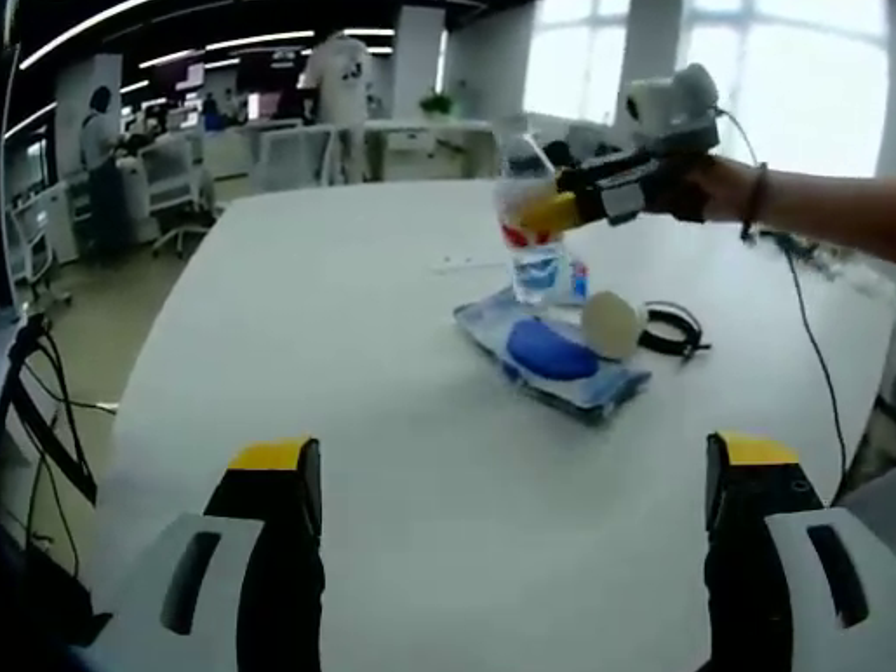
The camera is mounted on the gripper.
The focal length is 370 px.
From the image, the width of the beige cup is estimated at 2.8 inches.
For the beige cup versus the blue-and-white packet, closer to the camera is the blue-and-white packet.
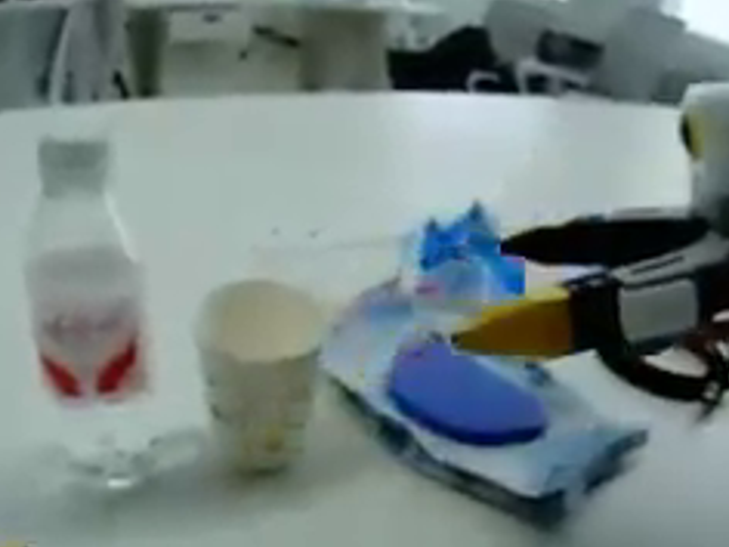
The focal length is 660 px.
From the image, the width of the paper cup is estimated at 2.1 inches.
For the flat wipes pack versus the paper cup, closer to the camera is the paper cup.
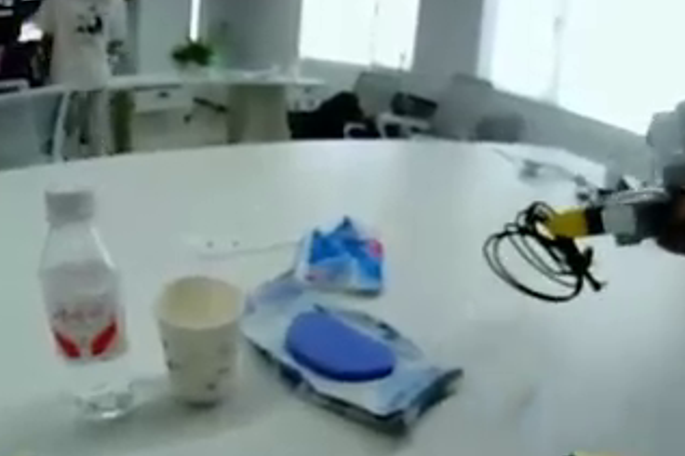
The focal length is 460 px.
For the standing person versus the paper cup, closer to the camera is the paper cup.
